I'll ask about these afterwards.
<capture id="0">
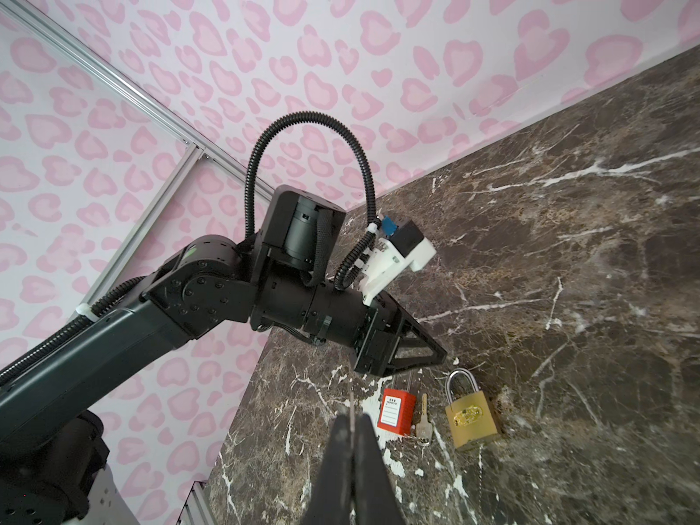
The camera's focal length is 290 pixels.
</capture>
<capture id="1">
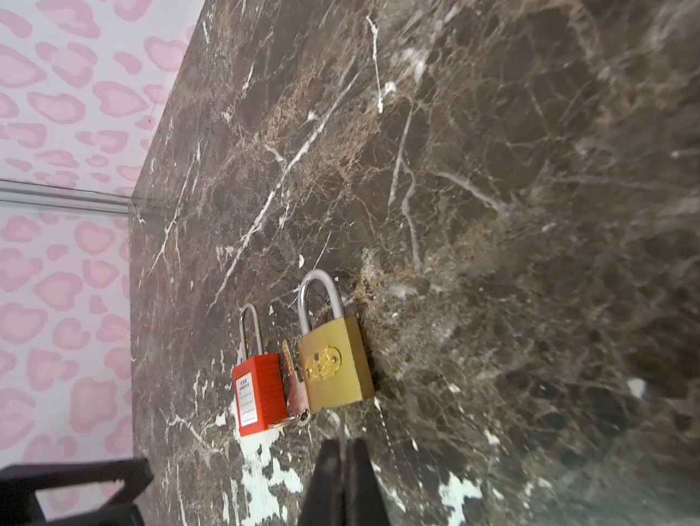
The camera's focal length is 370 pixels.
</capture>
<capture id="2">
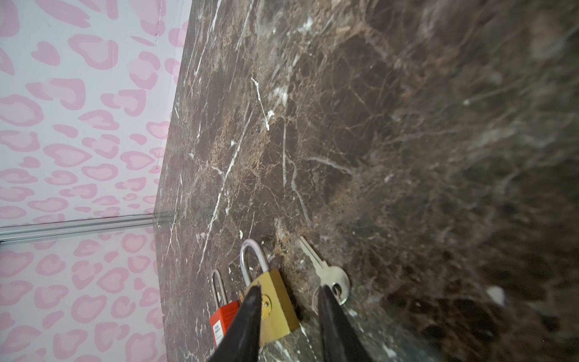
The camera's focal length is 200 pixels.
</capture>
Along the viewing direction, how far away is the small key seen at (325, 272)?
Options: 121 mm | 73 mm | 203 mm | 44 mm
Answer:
121 mm
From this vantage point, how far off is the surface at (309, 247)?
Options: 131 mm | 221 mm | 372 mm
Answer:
131 mm
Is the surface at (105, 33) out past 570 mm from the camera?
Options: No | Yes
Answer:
No
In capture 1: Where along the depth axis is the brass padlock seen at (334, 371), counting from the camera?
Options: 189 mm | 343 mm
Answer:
189 mm
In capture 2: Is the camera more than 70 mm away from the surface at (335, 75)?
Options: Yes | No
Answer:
Yes
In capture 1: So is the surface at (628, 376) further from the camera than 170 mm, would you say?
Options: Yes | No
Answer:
No
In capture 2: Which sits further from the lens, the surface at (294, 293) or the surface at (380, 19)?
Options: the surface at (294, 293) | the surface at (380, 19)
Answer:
the surface at (294, 293)
